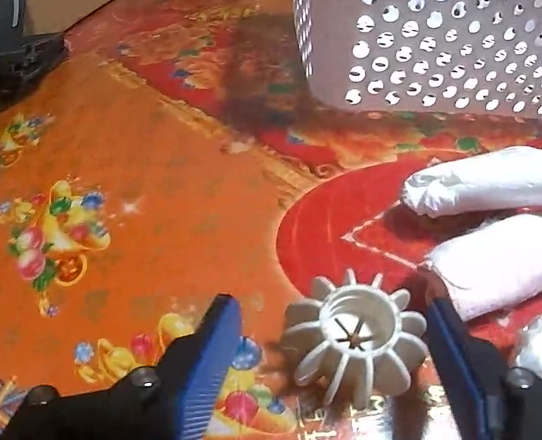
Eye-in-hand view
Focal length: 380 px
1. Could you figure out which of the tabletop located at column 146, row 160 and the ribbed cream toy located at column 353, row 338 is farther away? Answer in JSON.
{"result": "tabletop"}
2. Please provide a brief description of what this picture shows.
A ribbed, cream-coloured object sits between the dark jaws of a gripper on a surface with a colourful orange and red pattern, with white wrapped objects and a perforated basket nearby.
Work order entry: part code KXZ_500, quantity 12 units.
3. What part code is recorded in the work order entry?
KXZ_500
